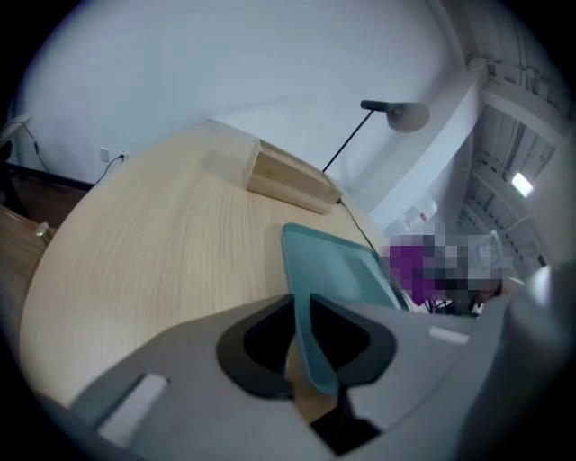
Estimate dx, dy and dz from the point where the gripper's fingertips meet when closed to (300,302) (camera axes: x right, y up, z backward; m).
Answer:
(0.005, -0.035, -0.043)

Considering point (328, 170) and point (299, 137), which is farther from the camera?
point (328, 170)

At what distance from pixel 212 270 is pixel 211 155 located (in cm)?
28.8

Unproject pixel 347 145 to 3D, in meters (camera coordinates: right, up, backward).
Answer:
(0.396, 0.568, -0.797)

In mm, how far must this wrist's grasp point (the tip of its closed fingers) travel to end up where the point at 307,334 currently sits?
77

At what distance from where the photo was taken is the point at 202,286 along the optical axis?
0.109m

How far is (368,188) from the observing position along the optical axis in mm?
1036

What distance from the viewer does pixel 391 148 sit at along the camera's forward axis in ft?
2.793

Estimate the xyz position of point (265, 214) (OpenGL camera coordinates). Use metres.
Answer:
(-0.041, 0.025, -0.236)

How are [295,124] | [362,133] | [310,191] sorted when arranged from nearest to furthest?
[310,191], [295,124], [362,133]

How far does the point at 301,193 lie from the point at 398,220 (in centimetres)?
154.2

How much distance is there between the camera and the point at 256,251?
6.81 inches

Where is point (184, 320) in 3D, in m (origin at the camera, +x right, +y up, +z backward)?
(-0.085, -0.074, -0.082)

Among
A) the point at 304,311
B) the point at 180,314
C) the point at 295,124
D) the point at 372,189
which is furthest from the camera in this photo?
the point at 372,189

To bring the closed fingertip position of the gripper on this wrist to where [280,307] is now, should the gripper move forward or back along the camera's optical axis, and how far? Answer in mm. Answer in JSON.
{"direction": "back", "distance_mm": 25}

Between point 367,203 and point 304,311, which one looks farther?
point 367,203

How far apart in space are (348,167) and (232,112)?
84.5cm

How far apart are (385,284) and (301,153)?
80.9 centimetres

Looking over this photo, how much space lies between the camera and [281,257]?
188mm

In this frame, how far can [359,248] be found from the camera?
350 mm

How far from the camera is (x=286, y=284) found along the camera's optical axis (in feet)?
0.530

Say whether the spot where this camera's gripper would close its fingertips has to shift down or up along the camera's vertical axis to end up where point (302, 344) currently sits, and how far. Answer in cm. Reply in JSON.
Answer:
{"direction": "down", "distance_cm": 7.5}

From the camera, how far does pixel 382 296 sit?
24.7cm

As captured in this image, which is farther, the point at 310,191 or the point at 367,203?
the point at 367,203

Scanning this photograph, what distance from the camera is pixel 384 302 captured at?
0.770ft

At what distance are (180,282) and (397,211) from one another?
1488 mm

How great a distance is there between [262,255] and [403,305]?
35.1 centimetres
